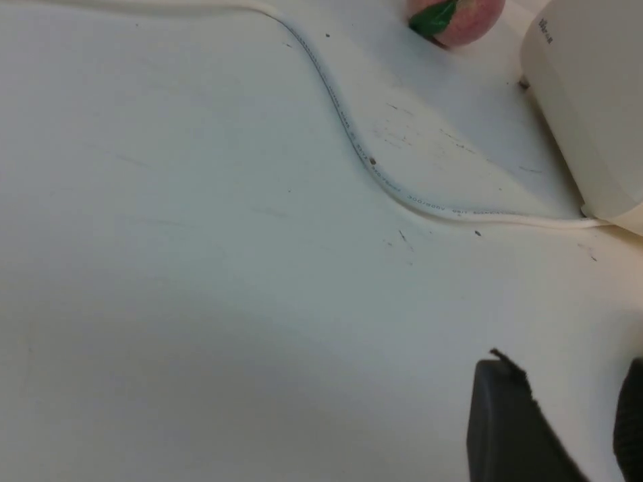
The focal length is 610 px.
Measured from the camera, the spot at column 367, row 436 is 222 mm away.
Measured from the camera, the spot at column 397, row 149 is 358 mm away.
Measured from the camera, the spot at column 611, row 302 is 386 mm away.
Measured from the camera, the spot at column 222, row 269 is 234 mm away.
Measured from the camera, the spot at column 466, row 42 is 492 mm away.
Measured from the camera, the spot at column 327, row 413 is 219 mm away.
